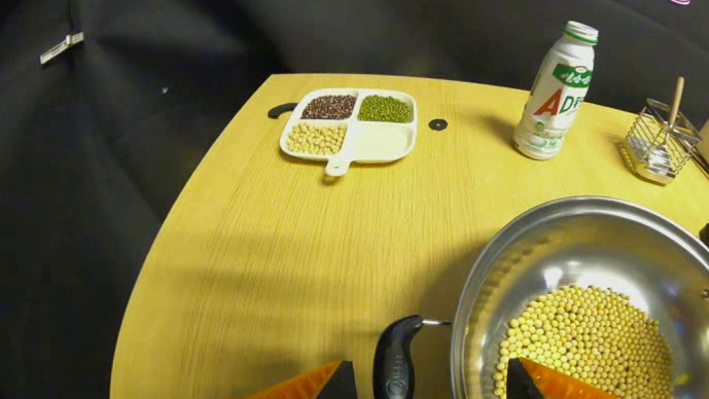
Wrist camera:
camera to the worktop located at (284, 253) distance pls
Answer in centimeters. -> Roughly 28.2 cm
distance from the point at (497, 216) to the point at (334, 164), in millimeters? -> Roughly 175 mm
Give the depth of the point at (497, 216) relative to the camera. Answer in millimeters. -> Roughly 302 mm
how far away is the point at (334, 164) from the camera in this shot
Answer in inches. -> Roughly 13.2 in
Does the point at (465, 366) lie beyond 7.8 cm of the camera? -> Yes
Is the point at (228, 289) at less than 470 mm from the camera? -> Yes
